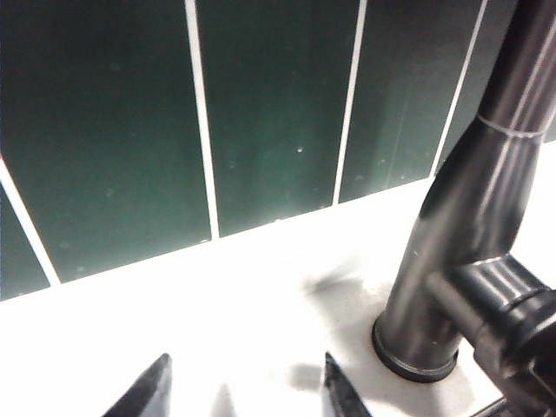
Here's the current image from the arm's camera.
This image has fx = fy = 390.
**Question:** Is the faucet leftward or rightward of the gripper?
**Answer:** Right

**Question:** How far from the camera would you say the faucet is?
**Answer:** 17 centimeters

